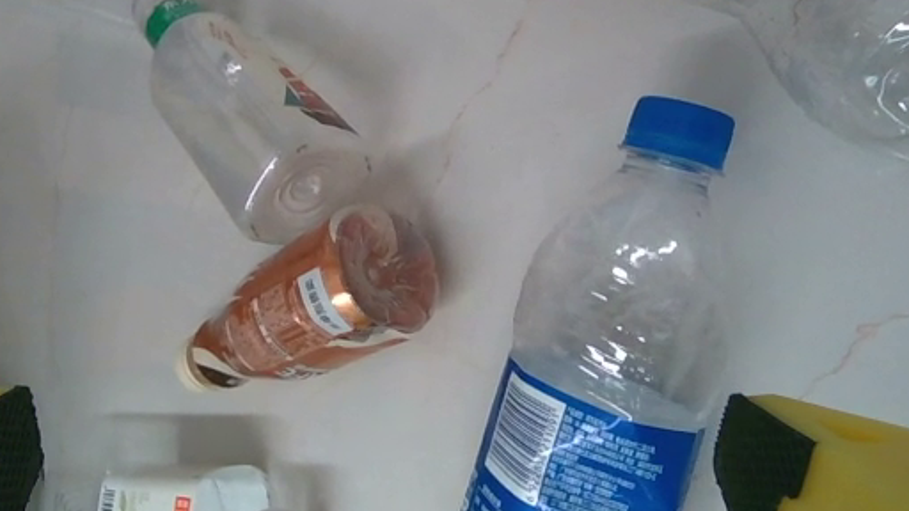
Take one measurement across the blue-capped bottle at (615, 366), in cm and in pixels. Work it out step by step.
Real size ~ 6.4 cm
Edges: (515, 338), (718, 396)
Size in the image = sqrt((718 - 515)**2 + (396 - 338)**2) = 211 px
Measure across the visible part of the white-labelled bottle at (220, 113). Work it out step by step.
Real size ~ 6.4 cm
Edges: (181, 141), (287, 67)
Size in the image = sqrt((287 - 181)**2 + (141 - 67)**2) = 129 px
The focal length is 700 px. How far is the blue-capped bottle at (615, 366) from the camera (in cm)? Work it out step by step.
Distance from the camera = focal length * real size / size in the image = 700 * 6.4 / 211 = 21.2 cm
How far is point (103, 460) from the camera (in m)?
0.460
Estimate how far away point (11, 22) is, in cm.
66.9
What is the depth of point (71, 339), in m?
0.509
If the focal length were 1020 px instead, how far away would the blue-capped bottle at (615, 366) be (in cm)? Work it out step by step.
Distance from the camera = focal length * real size / size in the image = 1020 * 6.4 / 211 = 30.9 cm
